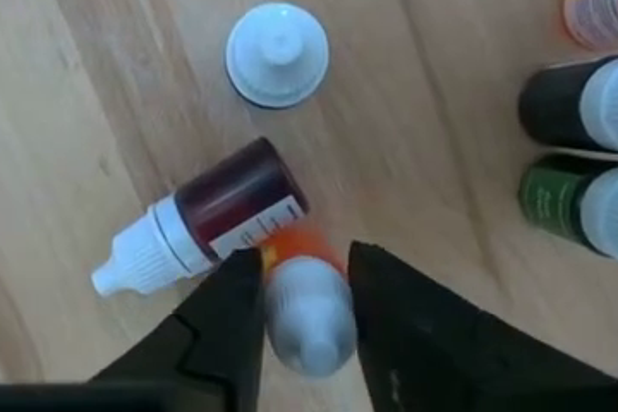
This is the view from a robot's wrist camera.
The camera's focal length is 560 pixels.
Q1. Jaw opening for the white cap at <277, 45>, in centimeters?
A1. around 1.7 centimeters

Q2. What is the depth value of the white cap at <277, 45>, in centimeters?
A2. around 8.5 centimeters

